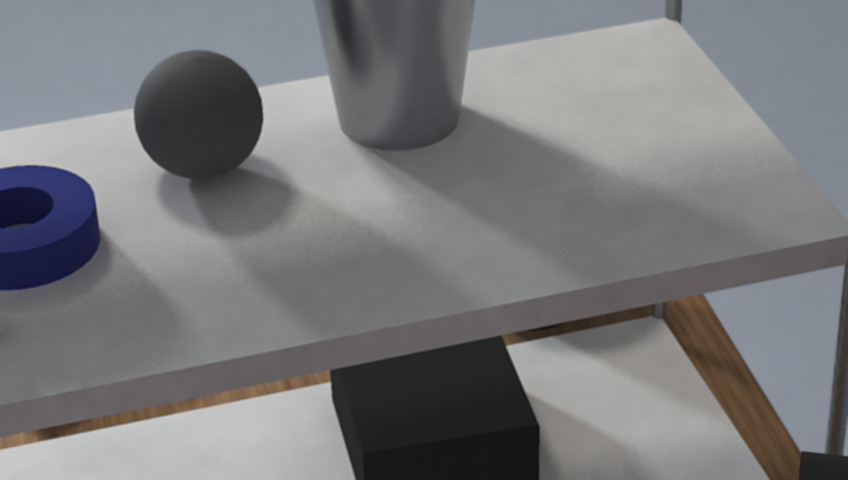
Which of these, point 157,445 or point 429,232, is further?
point 157,445

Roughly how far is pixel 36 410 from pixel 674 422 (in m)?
0.383

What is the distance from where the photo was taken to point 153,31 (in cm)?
281.5

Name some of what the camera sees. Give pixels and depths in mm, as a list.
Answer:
- ball [198,114]: 868 mm

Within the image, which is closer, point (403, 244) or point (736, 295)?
point (403, 244)

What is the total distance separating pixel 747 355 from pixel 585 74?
49.25 inches

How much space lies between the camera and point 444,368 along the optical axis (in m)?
1.021

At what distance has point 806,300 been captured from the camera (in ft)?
7.401

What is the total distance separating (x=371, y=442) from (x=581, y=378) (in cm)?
15.1

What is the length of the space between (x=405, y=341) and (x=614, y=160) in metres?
0.151

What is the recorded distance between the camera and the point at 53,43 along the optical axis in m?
2.795

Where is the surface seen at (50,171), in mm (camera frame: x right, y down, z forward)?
(-161, -30, 879)

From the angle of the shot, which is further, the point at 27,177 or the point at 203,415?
the point at 203,415

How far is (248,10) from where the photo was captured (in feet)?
9.377

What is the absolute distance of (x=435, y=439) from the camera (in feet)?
3.202

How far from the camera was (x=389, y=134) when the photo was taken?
36.00 inches

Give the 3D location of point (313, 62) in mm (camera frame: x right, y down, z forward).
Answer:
(-148, -238, 2730)

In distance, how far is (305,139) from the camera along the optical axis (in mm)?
931
